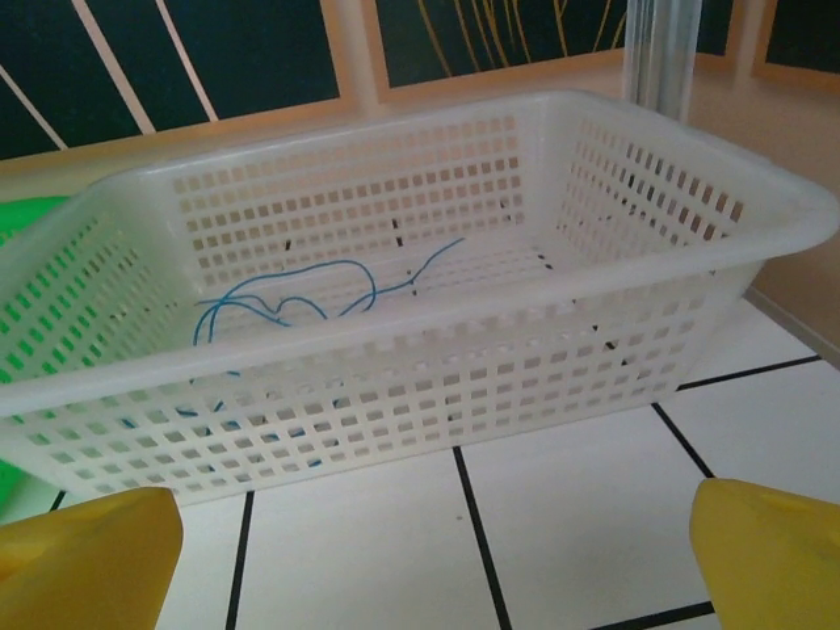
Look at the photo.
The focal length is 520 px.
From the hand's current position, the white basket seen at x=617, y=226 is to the right.
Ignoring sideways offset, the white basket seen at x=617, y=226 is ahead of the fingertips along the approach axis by 23.5 cm.
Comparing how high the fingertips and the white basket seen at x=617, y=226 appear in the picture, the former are lower.
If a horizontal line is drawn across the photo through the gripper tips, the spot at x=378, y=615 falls below it.
